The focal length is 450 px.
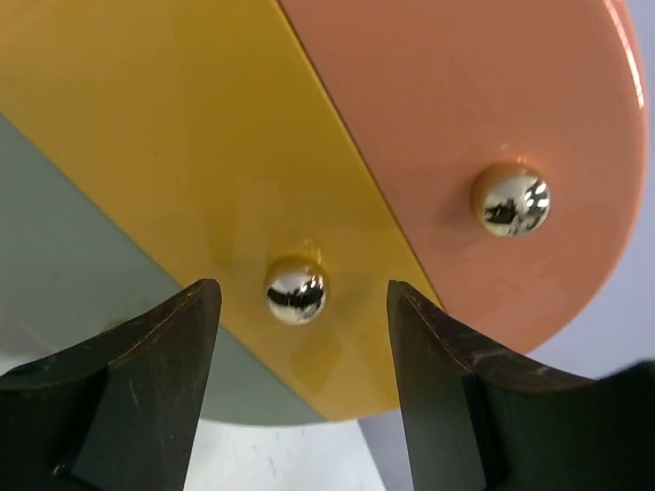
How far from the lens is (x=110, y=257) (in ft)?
0.507

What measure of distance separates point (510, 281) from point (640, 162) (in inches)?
2.09

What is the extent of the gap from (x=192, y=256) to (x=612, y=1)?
140mm

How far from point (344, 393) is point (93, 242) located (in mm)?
117

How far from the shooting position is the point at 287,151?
131mm

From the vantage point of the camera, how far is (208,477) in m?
0.274

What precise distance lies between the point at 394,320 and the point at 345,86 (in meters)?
0.067

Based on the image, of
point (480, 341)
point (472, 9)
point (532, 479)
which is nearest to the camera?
point (532, 479)

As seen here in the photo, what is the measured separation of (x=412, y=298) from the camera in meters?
0.121

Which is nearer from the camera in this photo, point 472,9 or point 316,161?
point 472,9

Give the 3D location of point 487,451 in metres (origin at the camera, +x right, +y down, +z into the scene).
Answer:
(0.022, 0.028, 0.061)

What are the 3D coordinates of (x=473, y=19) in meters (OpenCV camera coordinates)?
(0.037, -0.058, 0.114)

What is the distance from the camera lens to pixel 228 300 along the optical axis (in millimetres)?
163

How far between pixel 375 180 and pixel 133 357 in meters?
0.085

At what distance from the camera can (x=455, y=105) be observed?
4.91 inches

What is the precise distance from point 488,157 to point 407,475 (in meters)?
0.527

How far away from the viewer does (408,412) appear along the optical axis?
0.360 feet

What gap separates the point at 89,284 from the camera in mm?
161

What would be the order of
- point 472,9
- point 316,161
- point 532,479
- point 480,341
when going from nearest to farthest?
point 532,479, point 480,341, point 472,9, point 316,161

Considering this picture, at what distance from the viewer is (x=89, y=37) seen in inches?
4.53

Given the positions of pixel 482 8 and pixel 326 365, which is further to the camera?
pixel 326 365

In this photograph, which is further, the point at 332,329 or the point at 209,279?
the point at 332,329

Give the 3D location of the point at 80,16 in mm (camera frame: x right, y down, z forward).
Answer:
(-64, -59, 112)
